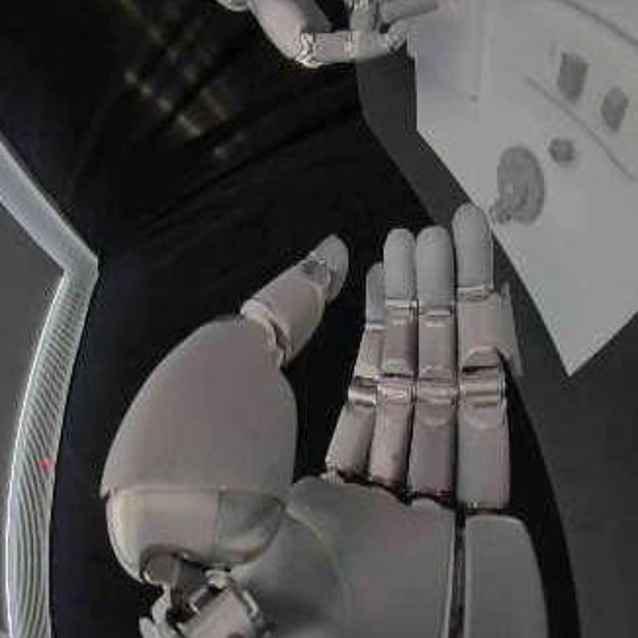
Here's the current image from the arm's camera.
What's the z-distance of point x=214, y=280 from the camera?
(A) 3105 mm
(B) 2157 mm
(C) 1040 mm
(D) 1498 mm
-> (C)
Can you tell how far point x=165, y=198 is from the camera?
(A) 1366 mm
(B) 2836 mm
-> (A)
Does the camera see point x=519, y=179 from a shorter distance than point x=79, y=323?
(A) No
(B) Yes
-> (B)
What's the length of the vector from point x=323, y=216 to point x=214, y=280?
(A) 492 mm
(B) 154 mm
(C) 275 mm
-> (A)
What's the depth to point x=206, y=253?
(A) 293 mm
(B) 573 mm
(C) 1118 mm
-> (C)
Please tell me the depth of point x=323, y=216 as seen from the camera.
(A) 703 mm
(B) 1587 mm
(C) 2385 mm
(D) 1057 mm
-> (D)
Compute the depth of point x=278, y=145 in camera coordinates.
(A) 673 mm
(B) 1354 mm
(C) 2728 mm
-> (B)
